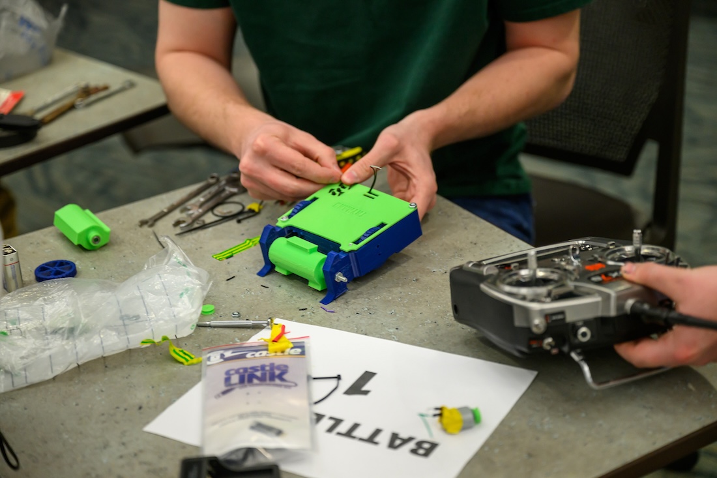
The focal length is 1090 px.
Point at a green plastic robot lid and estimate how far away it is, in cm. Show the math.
Position in the image: (349, 214)
Edge pixels: (278, 220), (414, 209)
Size in pixels = sqrt((414 - 278)^2 + (220 - 209)^2) = 136 px
Physical size: about 13.3 cm
Depth = focal length * physical size / size in pixels = 1090 * 13.3 / 136 = 106.6 cm
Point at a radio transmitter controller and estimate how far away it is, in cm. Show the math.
Position in the image: (560, 297)
Edge pixels: (452, 305), (685, 266)
Size in pixels = sqrt((685 - 452)^2 + (305 - 266)^2) = 236 px
Physical size: about 19.1 cm
Depth = focal length * physical size / size in pixels = 1090 * 19.1 / 236 = 88.2 cm
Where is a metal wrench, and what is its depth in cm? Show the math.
Position in the image: (180, 201)
Edge pixels: (140, 226), (219, 177)
Size in pixels = sqrt((219 - 140)^2 + (226 - 177)^2) = 93 px
Physical size: about 10.2 cm
Depth = focal length * physical size / size in pixels = 1090 * 10.2 / 93 = 119.5 cm
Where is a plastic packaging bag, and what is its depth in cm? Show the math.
Position in the image: (256, 400)
Edge pixels: (229, 462), (294, 342)
Size in pixels = sqrt((294 - 229)^2 + (462 - 342)^2) = 136 px
Physical size: about 11.0 cm
Depth = focal length * physical size / size in pixels = 1090 * 11.0 / 136 = 88.2 cm
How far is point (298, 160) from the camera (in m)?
1.104
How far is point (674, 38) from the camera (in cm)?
130.7
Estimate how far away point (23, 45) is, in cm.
156.3
